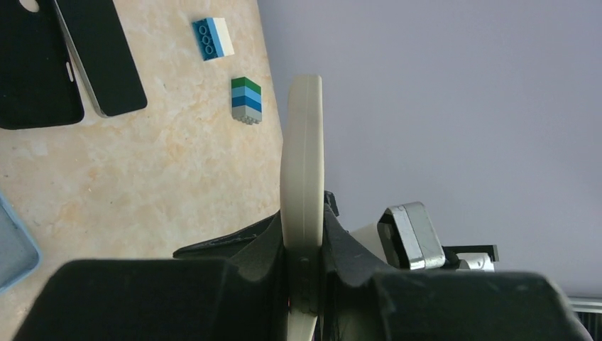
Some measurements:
Q1. Find the distance between pixel (25, 37) and the camera. Answer in cm.
A1. 28.6

Q2. Need to know the nearer one: pixel (106, 240) or pixel (303, 268).
A2. pixel (303, 268)

Q3. Quick check: how far is pixel (106, 240) from pixel (85, 234), in cm?
A3. 2.6

Q4. Pixel (85, 234) vs pixel (186, 102): is the first one nearer the camera? Write 1 for yes and 0 for no.
A4. 1

Q5. How much more depth does pixel (550, 143) have than pixel (336, 271), in cm?
A5. 60.5

Q6. How much is the distance from pixel (550, 143) to pixel (25, 37), in cm?
A6. 89.9

